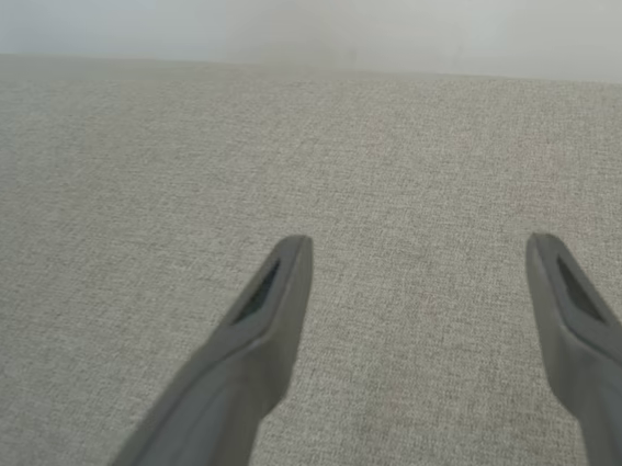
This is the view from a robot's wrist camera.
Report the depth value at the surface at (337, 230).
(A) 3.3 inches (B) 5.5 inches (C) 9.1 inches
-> C
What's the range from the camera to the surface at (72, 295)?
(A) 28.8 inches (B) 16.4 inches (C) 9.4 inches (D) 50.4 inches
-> C
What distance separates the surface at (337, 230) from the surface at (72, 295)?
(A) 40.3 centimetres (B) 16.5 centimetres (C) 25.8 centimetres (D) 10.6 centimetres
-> D
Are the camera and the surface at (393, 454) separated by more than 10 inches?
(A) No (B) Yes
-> A
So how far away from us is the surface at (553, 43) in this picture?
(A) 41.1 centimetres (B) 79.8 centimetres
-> A
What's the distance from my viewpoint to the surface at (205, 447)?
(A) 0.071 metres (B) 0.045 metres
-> A
